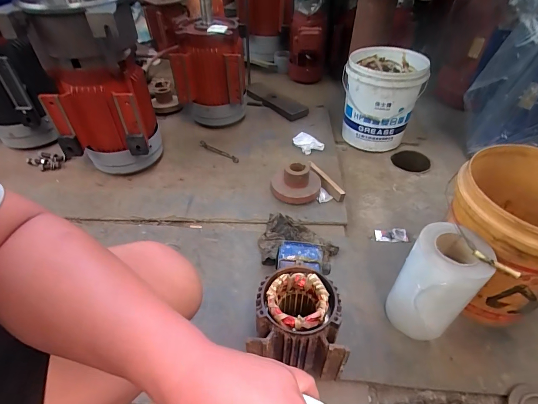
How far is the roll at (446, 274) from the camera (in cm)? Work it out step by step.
Edge pixels: (466, 242), (393, 326)
Actual size ≈ 23.6 cm
Size in pixels = sqrt((466 - 393)^2 + (326 - 242)^2) = 111 px
Focal length ≈ 320 px
Distance = focal length * actual size / size in pixels = 320 * 23.6 / 111 = 68.0 cm
